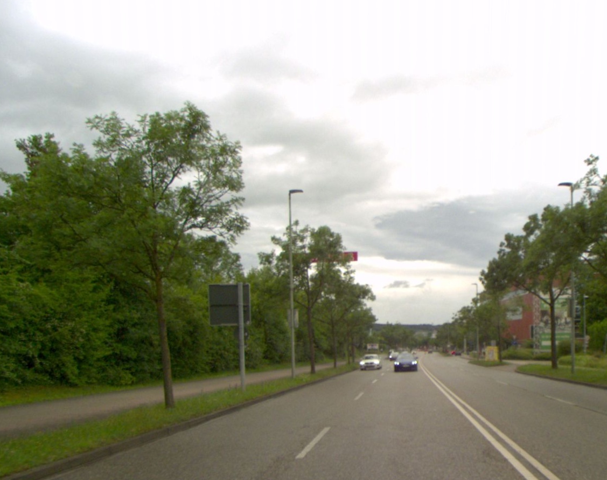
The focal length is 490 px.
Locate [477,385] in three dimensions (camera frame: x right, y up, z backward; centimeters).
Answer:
(830, -670, -2145)

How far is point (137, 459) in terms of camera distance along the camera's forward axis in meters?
8.57

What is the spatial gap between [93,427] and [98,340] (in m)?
12.9

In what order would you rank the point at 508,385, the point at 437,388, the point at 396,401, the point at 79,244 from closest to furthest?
the point at 79,244 < the point at 396,401 < the point at 437,388 < the point at 508,385

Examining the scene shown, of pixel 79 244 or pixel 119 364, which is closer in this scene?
pixel 79 244

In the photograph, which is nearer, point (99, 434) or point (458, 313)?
point (99, 434)

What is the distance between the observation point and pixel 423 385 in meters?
21.6

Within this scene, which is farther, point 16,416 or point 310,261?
point 310,261

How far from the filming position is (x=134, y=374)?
2554 centimetres

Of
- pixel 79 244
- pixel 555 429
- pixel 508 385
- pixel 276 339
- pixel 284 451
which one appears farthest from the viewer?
pixel 276 339

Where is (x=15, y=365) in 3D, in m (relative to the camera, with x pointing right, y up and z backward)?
(-10.13, -4.74, -19.61)

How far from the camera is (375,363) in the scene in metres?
43.9

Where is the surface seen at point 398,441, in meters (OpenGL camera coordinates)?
(1.78, -3.70, -8.49)

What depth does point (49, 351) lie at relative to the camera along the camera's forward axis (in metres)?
21.1

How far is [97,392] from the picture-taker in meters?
20.0

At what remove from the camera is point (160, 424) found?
1104 centimetres

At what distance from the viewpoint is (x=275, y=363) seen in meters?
48.1

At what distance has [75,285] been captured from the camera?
22.4 meters

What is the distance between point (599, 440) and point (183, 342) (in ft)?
80.9

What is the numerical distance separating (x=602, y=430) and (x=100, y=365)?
21.3 metres

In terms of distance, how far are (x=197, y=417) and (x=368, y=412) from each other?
435 cm

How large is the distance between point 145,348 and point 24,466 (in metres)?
19.5

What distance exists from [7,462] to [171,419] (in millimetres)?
4212
